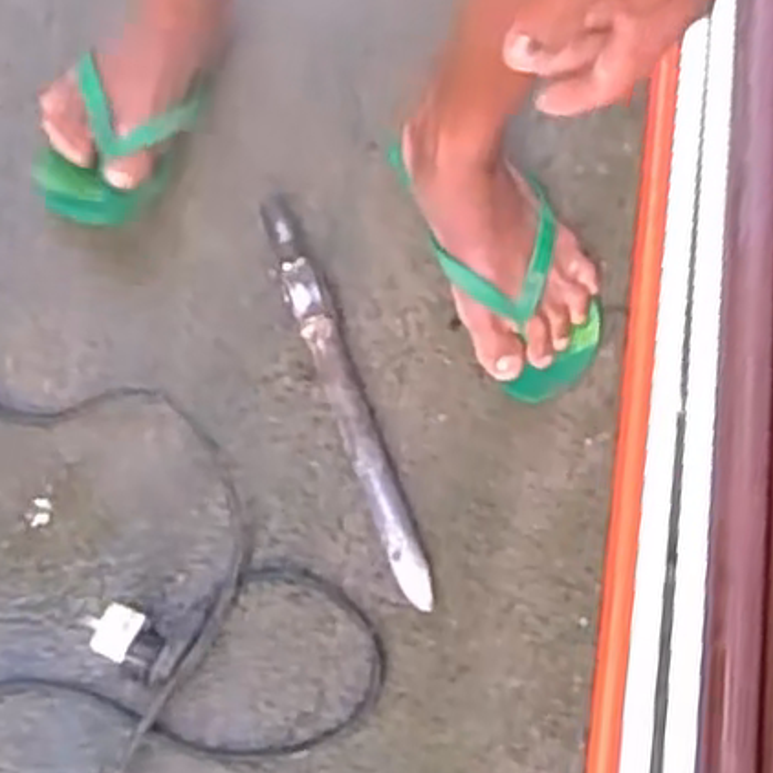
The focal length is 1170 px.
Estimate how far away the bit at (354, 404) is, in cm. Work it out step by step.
Opposite edges: (269, 195), (430, 610)
Real size: about 34.0 cm
Size in pixels = sqrt((430 - 269)^2 + (610 - 195)^2) = 445 px
Distance = focal length * real size / size in pixels = 1170 * 34.0 / 445 = 89.4 cm
